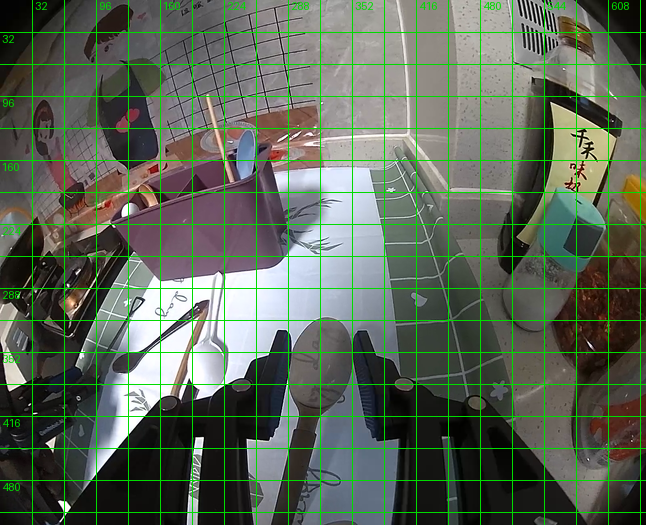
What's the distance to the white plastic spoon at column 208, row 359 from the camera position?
Roughly 0.191 metres.
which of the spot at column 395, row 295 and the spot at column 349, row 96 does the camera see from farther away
the spot at column 349, row 96
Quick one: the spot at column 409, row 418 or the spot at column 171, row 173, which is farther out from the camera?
The spot at column 171, row 173, I'd say.
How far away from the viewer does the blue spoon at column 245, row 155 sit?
It's 0.224 metres away.
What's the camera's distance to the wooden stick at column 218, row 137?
The camera is 0.211 metres from the wooden stick at column 218, row 137.
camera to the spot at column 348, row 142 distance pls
About 0.365 metres.
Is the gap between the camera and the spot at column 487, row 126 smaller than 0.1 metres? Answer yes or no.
no
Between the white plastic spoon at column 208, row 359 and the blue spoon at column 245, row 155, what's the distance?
Roughly 0.198 metres.
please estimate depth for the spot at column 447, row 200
It's roughly 0.219 metres from the lens.
